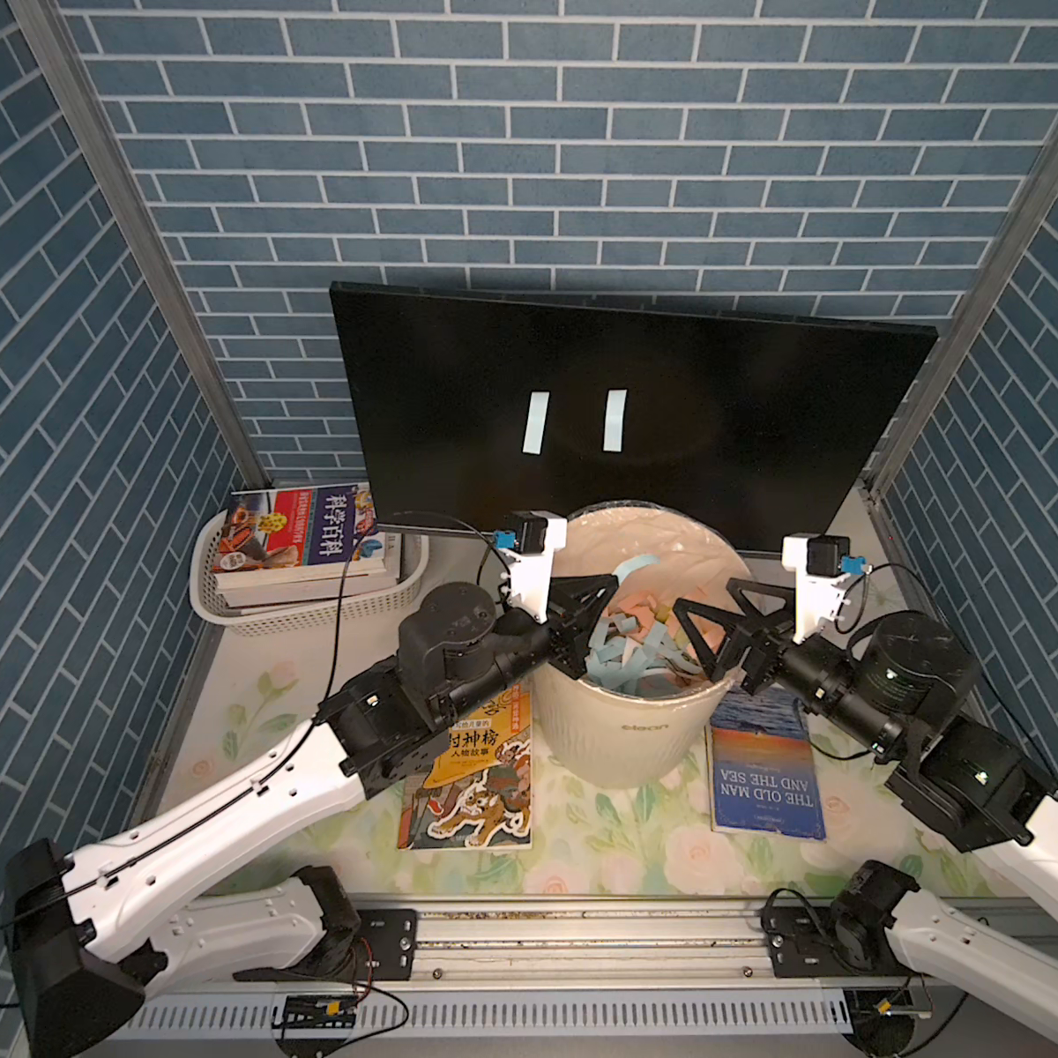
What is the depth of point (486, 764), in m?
0.867
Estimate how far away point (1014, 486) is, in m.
0.917
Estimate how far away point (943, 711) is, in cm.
45.7
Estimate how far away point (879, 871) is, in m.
0.684
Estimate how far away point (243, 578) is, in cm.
95.0
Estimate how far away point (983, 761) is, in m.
0.477
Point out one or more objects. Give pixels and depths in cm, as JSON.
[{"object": "black computer monitor", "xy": [546, 406], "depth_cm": 73.4}, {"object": "blue sea cover book", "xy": [763, 778], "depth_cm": 86.4}]
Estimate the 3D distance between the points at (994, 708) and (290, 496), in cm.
112.8
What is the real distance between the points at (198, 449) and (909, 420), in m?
1.205
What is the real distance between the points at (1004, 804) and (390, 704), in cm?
45.2
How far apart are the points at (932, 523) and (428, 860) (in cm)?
97.0
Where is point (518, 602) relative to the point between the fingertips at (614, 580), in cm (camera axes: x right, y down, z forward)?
-9.2, 1.7, -4.4
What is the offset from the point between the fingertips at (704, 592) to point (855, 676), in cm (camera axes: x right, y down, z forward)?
9.0, 5.7, -12.1
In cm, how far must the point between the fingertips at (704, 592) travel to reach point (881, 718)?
18.8
